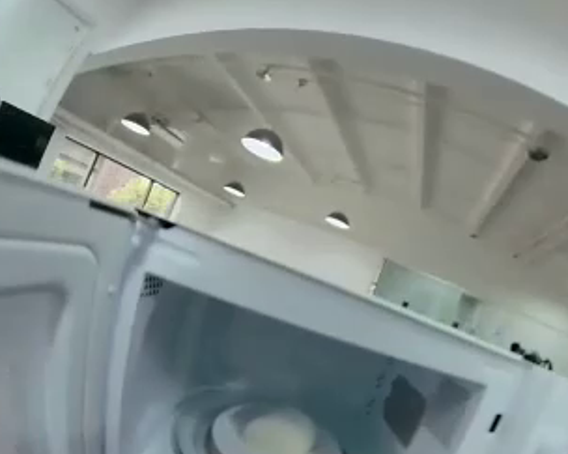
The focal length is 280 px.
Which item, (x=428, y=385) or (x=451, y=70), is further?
(x=451, y=70)

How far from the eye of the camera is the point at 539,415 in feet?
0.47

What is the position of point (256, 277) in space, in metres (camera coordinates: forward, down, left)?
(0.195, 0.032, 0.018)

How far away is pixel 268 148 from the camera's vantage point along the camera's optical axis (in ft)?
11.85

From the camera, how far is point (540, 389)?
0.15 metres

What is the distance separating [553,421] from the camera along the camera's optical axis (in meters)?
0.14

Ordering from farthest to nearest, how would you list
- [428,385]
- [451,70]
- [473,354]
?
[451,70], [428,385], [473,354]

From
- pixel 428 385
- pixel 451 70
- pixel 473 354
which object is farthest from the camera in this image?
pixel 451 70

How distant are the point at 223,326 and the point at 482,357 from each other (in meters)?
0.38

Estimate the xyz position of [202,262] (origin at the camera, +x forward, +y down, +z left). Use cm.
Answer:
(19.7, 2.1, 5.3)

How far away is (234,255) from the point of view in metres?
0.20

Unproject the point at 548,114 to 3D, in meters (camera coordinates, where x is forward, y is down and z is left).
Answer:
(1.047, -0.695, -1.202)

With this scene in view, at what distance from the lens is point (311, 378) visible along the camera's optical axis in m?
0.43

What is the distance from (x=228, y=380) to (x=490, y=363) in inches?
15.42

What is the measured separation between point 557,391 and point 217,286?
1.032ft

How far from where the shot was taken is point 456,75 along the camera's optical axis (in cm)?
127.5

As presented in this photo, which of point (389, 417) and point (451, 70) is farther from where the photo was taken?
point (451, 70)

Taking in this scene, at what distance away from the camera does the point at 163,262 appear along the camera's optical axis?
7.75 inches

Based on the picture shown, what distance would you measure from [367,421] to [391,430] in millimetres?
96

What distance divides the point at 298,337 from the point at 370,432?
198mm

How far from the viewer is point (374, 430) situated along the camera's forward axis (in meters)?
0.35

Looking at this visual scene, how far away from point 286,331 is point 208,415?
170 millimetres

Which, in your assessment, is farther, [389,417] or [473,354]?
[389,417]
